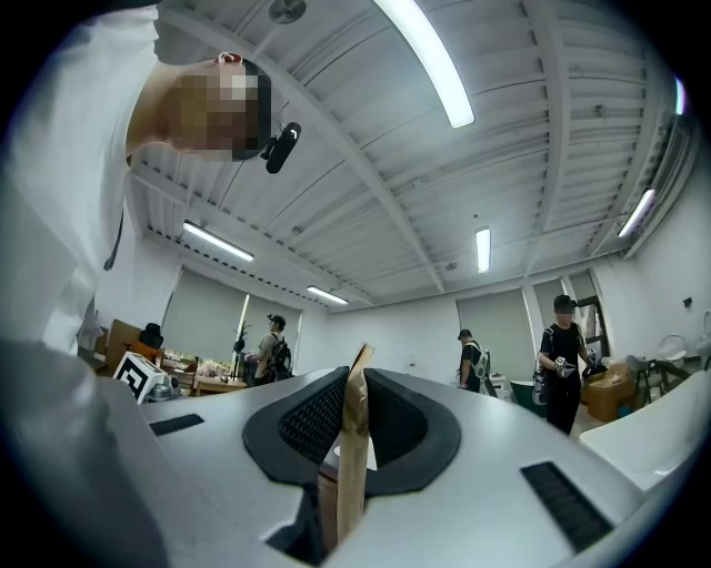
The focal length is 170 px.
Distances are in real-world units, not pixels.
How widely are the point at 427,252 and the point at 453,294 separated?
5.883 feet

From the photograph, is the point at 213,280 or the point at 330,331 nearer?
the point at 213,280

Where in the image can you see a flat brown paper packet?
(347,445)

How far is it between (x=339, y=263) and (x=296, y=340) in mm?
2905

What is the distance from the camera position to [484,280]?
10.346 ft

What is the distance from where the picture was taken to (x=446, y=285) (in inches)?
143.52

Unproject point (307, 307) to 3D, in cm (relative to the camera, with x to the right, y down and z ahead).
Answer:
(-150.1, 71.9, 493.0)

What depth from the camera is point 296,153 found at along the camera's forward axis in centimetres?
132.8

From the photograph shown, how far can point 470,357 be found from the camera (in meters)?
2.029

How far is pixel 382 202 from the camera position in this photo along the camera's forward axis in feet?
5.361

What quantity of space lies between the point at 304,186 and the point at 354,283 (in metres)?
2.531

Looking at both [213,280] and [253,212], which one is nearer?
[253,212]

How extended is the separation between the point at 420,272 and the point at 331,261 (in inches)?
70.38

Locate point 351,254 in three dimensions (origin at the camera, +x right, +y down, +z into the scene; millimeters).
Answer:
(-91, -512, 2872)

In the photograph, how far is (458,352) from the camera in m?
3.187

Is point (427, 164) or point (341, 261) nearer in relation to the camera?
point (427, 164)

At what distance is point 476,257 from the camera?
8.701 ft

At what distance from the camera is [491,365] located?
2691 mm
